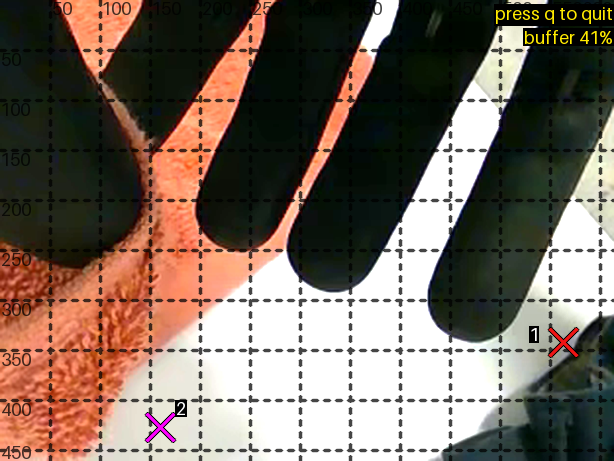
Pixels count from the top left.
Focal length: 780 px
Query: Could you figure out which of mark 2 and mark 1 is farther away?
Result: Mark 1
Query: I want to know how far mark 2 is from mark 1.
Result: 26.5 centimeters
